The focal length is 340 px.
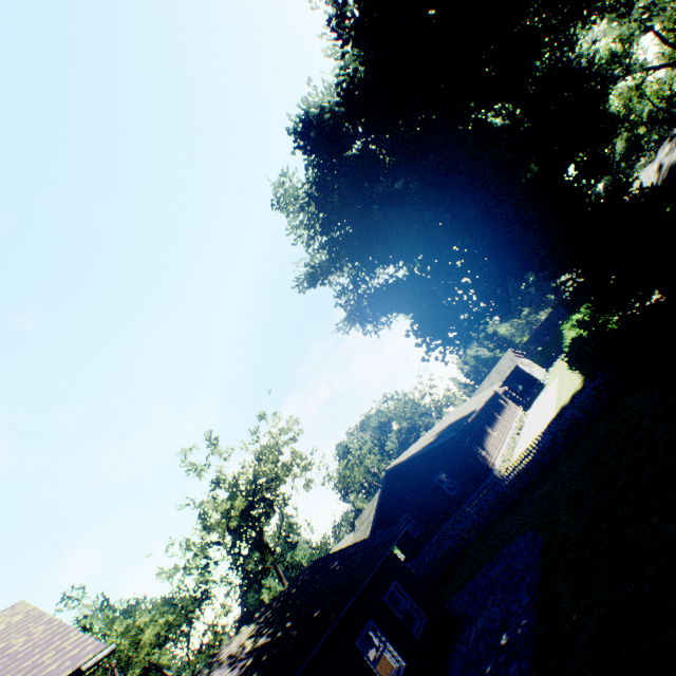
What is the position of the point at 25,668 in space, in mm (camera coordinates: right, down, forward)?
(-7330, 7751, 7938)

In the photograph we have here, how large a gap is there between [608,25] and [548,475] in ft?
86.1

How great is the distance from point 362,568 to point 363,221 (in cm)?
2039

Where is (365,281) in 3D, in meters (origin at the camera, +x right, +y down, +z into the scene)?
(2.27, -4.58, 27.39)

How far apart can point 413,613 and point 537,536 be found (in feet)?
19.8

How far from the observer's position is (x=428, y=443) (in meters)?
26.5

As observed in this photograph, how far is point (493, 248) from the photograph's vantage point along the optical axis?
79.3 ft

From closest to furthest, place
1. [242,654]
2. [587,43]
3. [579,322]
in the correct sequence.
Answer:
[242,654], [587,43], [579,322]

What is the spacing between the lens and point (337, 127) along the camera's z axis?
21.1 metres

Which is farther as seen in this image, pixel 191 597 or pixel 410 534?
pixel 191 597

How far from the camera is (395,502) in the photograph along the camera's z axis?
27.4 meters

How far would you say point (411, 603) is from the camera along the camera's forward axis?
1274cm

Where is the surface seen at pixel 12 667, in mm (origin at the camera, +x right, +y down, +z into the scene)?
(-7825, 7902, 8117)

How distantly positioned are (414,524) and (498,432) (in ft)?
36.7

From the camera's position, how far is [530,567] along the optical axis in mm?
10773

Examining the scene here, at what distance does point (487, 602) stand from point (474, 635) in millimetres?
1297

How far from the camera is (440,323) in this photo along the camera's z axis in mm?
27859

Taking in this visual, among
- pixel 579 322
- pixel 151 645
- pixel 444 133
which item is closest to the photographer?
pixel 444 133

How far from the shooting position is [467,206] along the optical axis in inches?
874

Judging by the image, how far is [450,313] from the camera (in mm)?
25641

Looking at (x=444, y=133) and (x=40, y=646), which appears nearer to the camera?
(x=40, y=646)

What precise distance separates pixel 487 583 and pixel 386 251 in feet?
73.7

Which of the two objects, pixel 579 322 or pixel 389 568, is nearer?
pixel 389 568
